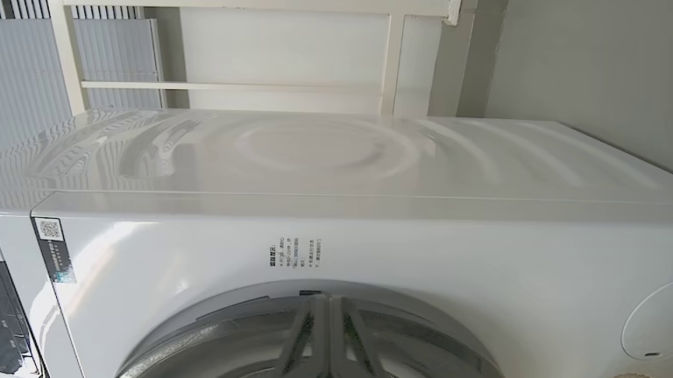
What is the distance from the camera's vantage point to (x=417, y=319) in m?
0.325

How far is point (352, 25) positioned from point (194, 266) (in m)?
0.861

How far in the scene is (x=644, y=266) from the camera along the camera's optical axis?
0.351m

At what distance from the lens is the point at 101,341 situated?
342 millimetres

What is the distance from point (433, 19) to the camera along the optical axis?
3.535 ft

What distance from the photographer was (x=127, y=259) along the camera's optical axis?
1.041 feet

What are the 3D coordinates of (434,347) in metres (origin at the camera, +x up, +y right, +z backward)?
(-0.124, 0.077, -0.326)

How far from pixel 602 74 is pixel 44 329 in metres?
0.734

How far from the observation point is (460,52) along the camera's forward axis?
3.293 ft

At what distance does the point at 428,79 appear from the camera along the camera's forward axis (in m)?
1.129

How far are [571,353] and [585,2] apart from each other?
0.553 meters

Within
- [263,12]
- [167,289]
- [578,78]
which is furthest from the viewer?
[263,12]

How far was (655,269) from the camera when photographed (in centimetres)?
35.3

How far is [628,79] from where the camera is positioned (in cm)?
57.1

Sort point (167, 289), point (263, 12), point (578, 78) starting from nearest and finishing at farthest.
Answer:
point (167, 289)
point (578, 78)
point (263, 12)

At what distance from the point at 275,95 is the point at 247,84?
2.86 inches

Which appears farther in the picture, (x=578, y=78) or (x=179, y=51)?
(x=179, y=51)

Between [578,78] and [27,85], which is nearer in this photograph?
[578,78]

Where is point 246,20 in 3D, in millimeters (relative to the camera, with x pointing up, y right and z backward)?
(390, -208, -1030)

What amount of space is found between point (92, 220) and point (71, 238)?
2.5cm

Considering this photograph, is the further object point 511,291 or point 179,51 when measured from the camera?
point 179,51

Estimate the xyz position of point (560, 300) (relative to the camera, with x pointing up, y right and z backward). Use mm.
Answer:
(-93, 187, -355)

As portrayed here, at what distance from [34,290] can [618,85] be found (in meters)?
0.704
